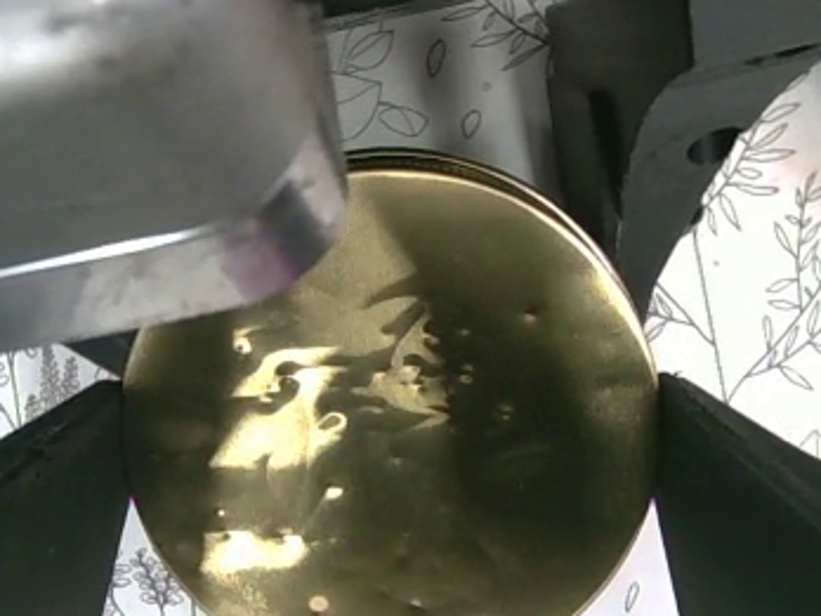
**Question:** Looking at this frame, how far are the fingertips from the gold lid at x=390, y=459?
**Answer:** 0.013 meters.

